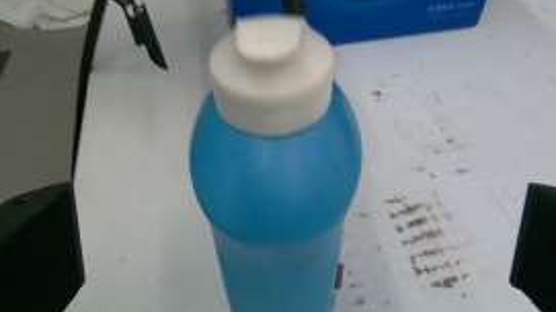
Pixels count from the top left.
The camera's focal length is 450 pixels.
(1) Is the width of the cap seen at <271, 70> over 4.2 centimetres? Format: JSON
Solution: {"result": false}
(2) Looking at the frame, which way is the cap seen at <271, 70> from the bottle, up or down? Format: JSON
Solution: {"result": "up"}
